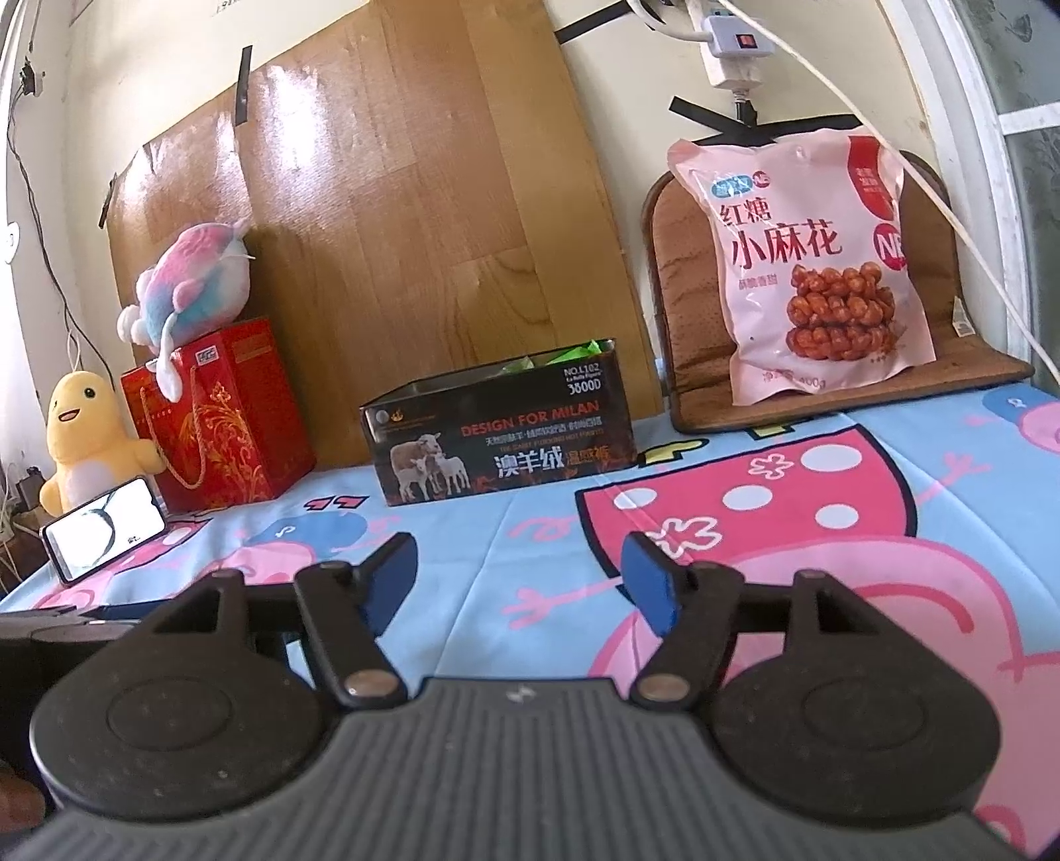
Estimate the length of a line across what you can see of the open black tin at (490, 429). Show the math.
Actual size ≈ 19.6 cm
Edges: (371, 454), (626, 401)
Size in pixels = √((626 − 371)² + (454 − 401)²) = 260 px
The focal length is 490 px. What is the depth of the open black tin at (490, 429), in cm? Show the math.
Distance = focal length × actual size ÷ size in pixels = 490 × 19.6 ÷ 260 = 36.9 cm
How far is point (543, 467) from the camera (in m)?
0.35
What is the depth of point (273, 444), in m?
0.50
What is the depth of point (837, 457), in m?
0.25
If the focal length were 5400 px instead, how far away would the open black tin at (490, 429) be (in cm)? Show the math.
Distance = focal length × actual size ÷ size in pixels = 5400 × 19.6 ÷ 260 = 407.1 cm
